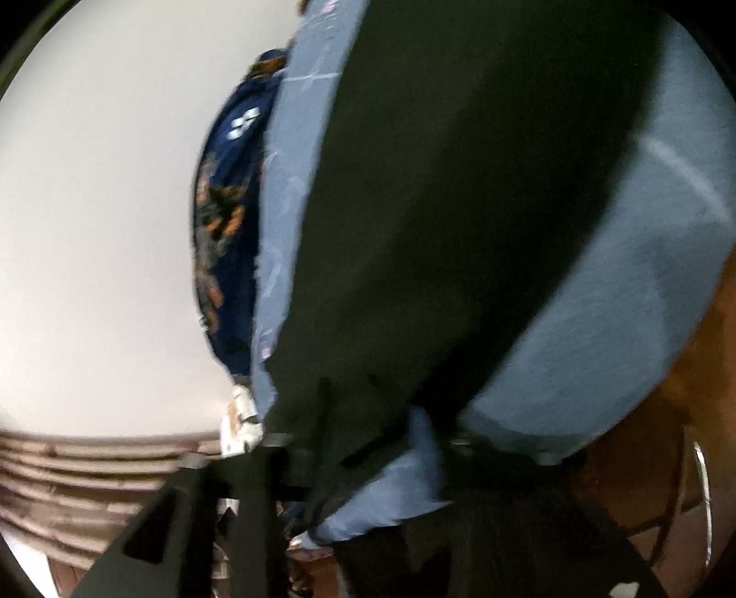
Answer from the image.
* **the spot at pixel (340,195) camera distance:** 169 mm
* **the spot at pixel (340,195) distance from the spot at pixel (358,177):** 24 mm
* **the spot at pixel (358,177) camera range:** 149 mm
* **the spot at pixel (156,399) distance to camera:** 918 mm
